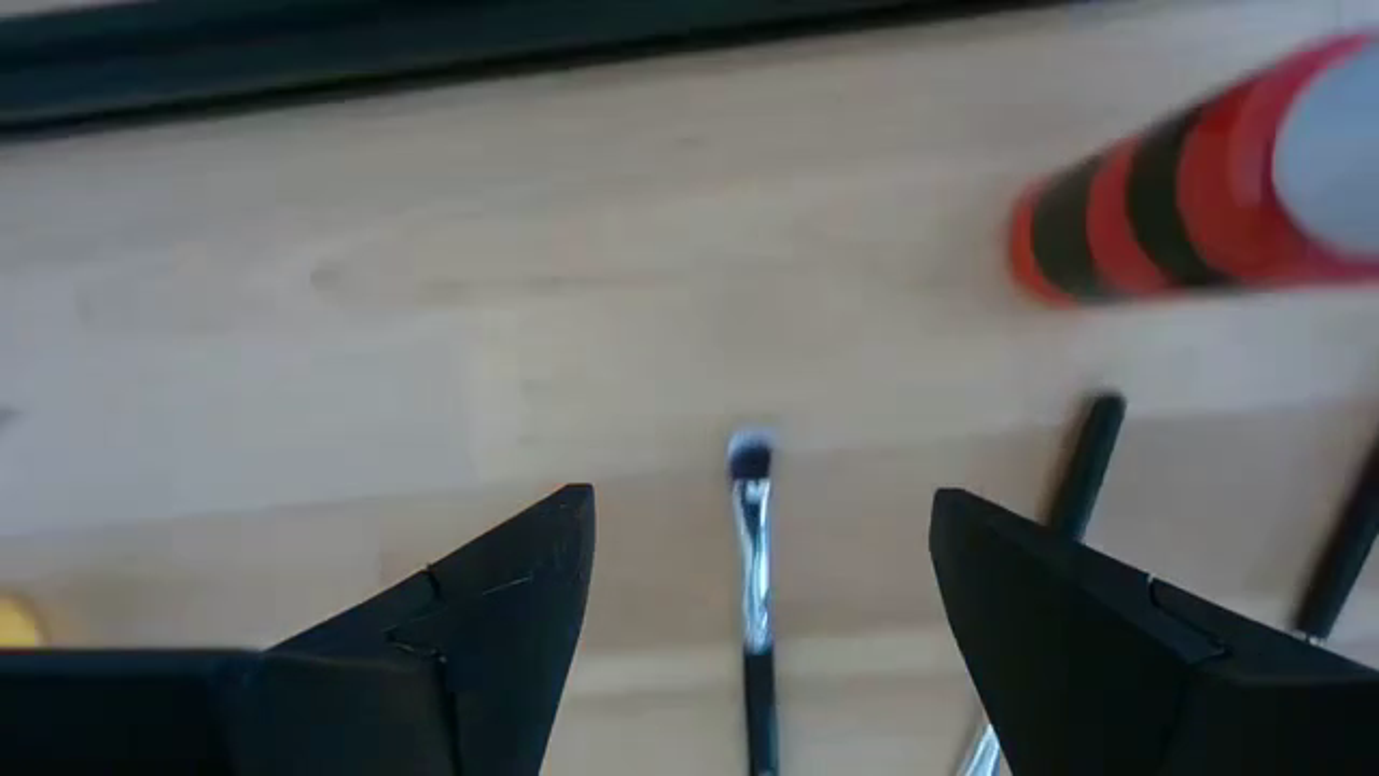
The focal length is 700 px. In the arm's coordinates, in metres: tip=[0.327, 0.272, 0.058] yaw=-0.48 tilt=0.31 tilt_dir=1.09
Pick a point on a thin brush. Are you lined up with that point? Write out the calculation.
Thin brush: pixel (748, 445)
Where the gripper would land: (739, 463)
Offset right in the image ≈ 0.003 m
Offset up in the image ≈ 0.004 m
Image right, in the arm's axes = (cos(yaw), sin(yaw)) = (cos(-0.48), sin(-0.48)) = (0.887, -0.462)
Image up, in the arm's axes = (-sin(yaw), cos(yaw)) = (0.462, 0.887)
Move = offset right × image right + offset up × image up = 0.003 × (0.887, -0.462) + 0.004 × (0.462, 0.887) = (0.005, 0.002) m
Target = tip + move = (0.327, 0.272) + (0.005, 0.002) = (0.332, 0.274) m
Distance to move = √(0.005² + 0.002²) = 0.005 m
Lined up (within 0.02 m)? 0.005 < 0.02, so yes
